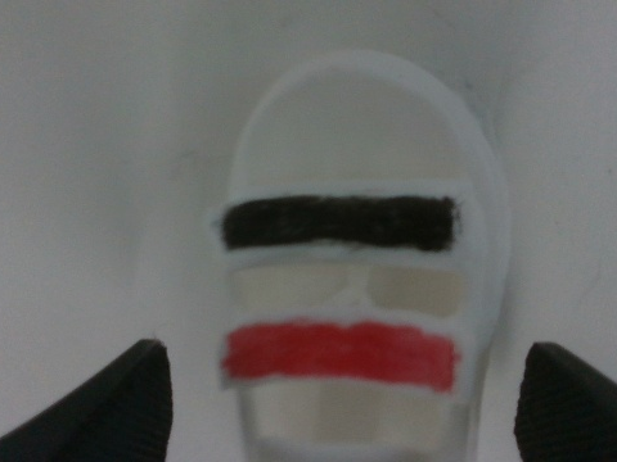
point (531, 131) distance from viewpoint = 0.12 meters
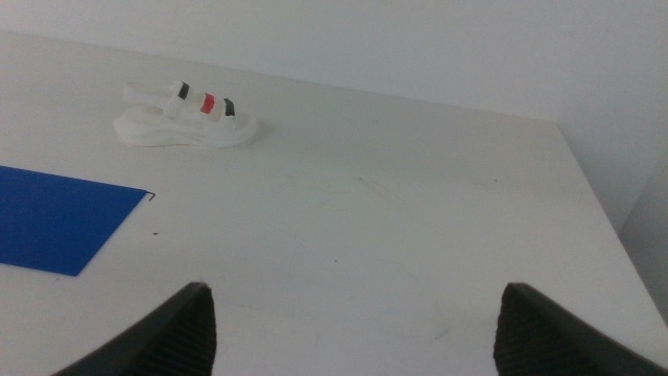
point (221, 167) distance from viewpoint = 0.43 meters
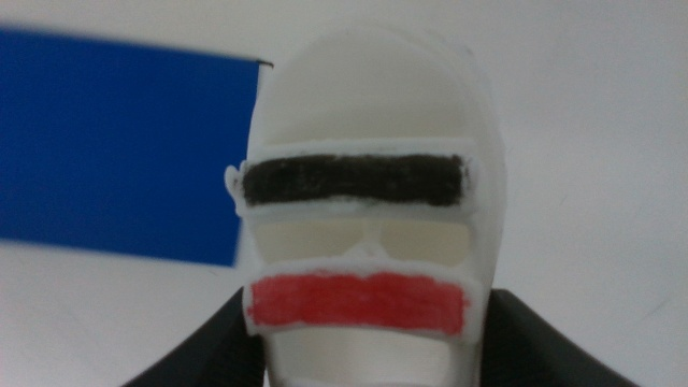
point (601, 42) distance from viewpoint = 0.23 meters
